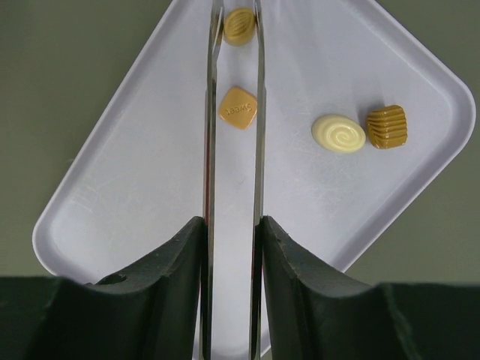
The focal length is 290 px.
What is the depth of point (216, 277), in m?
0.254
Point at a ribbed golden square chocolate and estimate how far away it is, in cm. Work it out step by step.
Position in the image: (387, 130)
Opposite edges: (383, 108), (392, 147)
Size in the image = sqrt((392 - 383)**2 + (147 - 108)**2) = 40 px
True size ~ 2.7 cm
Distance from the camera = focal length * true size / size in the image = 290 * 2.7 / 40 = 19.6 cm
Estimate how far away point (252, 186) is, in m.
0.233
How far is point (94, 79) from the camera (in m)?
0.216
